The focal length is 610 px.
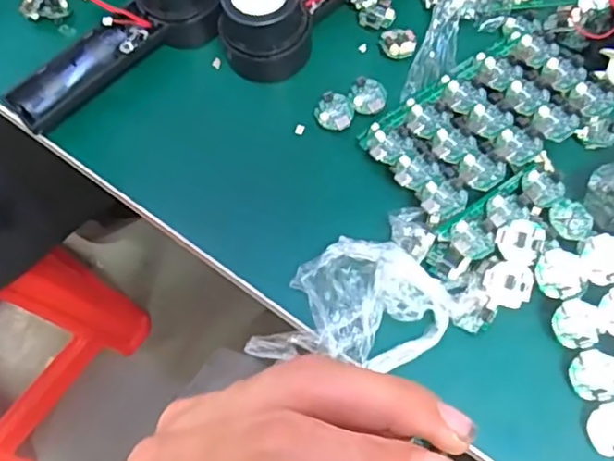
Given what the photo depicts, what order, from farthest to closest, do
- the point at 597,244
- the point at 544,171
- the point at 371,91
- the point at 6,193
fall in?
1. the point at 6,193
2. the point at 371,91
3. the point at 544,171
4. the point at 597,244

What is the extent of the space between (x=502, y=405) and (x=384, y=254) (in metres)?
0.103

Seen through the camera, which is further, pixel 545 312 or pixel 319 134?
pixel 319 134

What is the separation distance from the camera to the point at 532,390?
32.6cm

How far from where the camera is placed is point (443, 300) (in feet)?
1.102

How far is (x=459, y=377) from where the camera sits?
13.15 inches

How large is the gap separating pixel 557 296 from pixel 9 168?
491 mm

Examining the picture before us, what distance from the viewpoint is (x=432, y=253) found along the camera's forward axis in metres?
0.350

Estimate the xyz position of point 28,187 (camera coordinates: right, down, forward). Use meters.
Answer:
(-0.272, -0.042, 0.593)

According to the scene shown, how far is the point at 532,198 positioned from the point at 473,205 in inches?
1.35

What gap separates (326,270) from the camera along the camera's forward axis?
34.3 cm

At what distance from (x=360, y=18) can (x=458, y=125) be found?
0.112 metres

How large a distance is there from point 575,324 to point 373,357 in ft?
0.351

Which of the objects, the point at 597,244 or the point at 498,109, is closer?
the point at 597,244

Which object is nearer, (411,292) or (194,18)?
(411,292)

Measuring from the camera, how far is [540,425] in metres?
0.323

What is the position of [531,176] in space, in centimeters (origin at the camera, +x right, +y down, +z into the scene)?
(13.0, -3.1, 35.3)

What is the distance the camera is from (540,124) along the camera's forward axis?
0.352 m

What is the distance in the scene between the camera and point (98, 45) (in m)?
0.405

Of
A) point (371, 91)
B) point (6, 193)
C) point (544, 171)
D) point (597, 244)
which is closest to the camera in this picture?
point (597, 244)

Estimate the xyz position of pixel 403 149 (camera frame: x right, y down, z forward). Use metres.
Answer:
(0.057, -0.048, 0.360)

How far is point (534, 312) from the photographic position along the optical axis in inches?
12.84

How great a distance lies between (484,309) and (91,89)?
0.288 m
